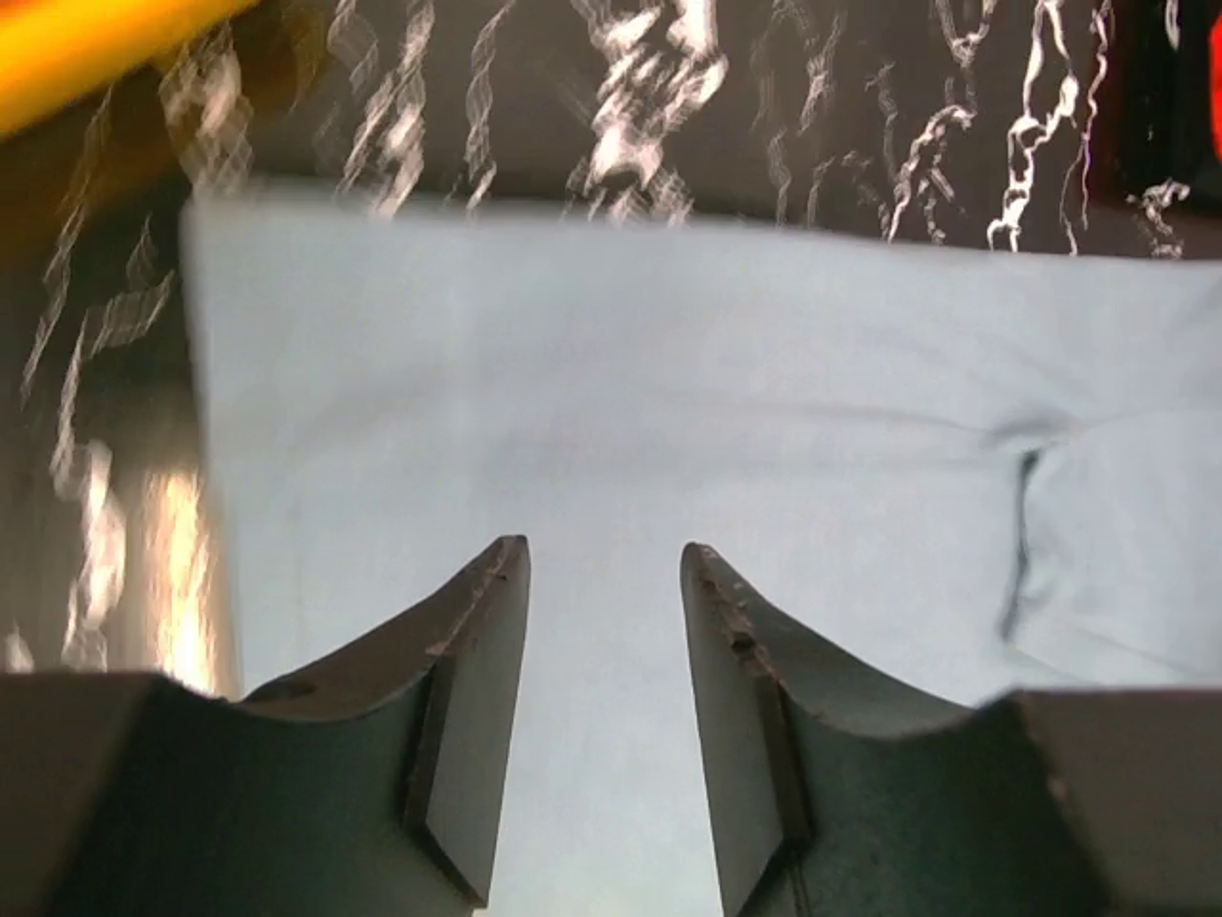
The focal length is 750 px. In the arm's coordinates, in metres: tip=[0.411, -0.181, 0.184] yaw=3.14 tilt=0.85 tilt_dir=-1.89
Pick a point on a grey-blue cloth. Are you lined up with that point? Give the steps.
Grey-blue cloth: pixel (951, 453)
Spot straight below the gripper: (471, 482)
Offset right in the picture: about 0.250 m
Offset up in the picture: about 0.009 m
Picture right, in the arm's axes = (cos(yaw), sin(yaw)) = (cos(3.14), sin(3.14)) = (-1.000, 0.002)
Picture up, in the arm's axes = (-sin(yaw), cos(yaw)) = (-0.002, -1.000)
Move = offset right * picture right + offset up * picture up = 0.250 * (-1.000, 0.002) + 0.009 * (-0.002, -1.000) = (-0.250, -0.008) m
Target = tip + move = (0.411, -0.181) + (-0.250, -0.008) = (0.161, -0.189) m
Distance to move = sqrt((-0.250)^2 + (-0.008)^2) = 0.250 m
Lined up (within 0.02 m)? 0.250 >= 0.02, so no
